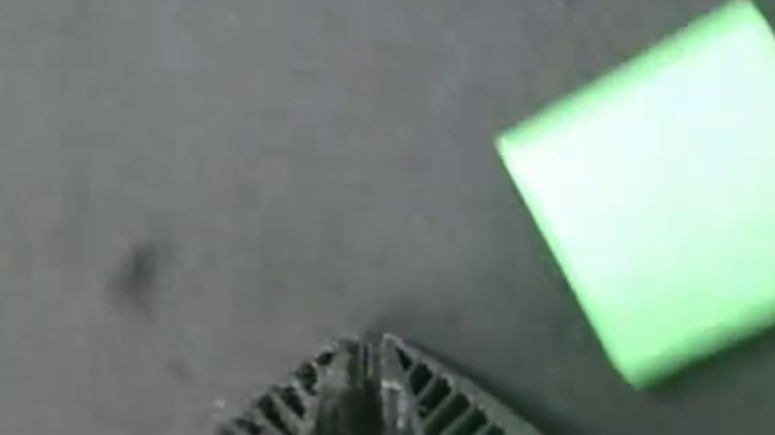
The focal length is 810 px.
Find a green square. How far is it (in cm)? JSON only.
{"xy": [699, 189], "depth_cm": 11.7}
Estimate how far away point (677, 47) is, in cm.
12.0
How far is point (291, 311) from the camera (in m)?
0.142
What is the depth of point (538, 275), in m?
0.129
